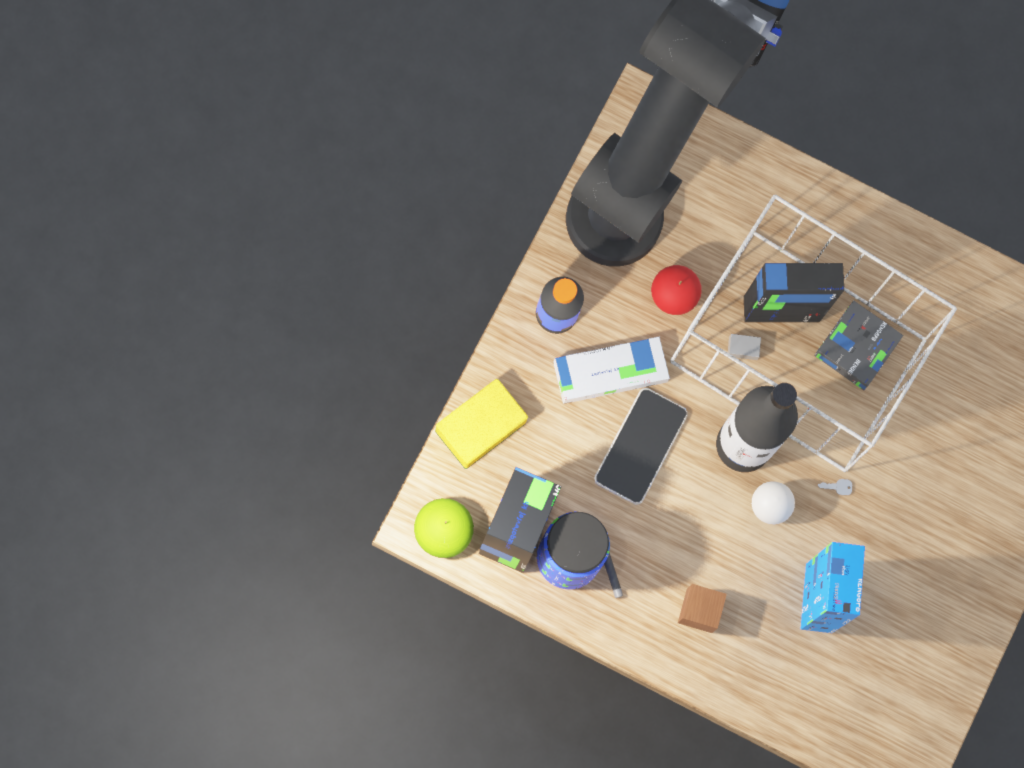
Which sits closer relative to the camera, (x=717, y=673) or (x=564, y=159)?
(x=717, y=673)

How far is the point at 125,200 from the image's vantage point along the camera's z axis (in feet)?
13.573

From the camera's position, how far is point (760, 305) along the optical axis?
336.9 centimetres

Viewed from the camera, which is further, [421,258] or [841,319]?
[421,258]

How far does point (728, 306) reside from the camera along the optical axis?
346.1cm

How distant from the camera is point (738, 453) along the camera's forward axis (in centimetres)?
332.4

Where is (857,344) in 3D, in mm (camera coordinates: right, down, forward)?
(465, -53, 3432)

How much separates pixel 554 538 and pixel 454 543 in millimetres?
141

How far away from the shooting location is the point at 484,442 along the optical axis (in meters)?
3.350

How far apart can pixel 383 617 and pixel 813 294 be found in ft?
3.393

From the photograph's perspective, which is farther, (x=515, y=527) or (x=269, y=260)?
(x=269, y=260)

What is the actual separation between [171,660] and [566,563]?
0.977 meters

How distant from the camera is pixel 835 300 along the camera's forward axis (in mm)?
3354

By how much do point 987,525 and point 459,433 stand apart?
28.37 inches

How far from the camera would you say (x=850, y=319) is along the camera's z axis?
3439 millimetres

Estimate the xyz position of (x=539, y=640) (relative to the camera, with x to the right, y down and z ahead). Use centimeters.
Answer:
(4.3, 40.5, 402.6)

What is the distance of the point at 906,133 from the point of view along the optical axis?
427.0 centimetres
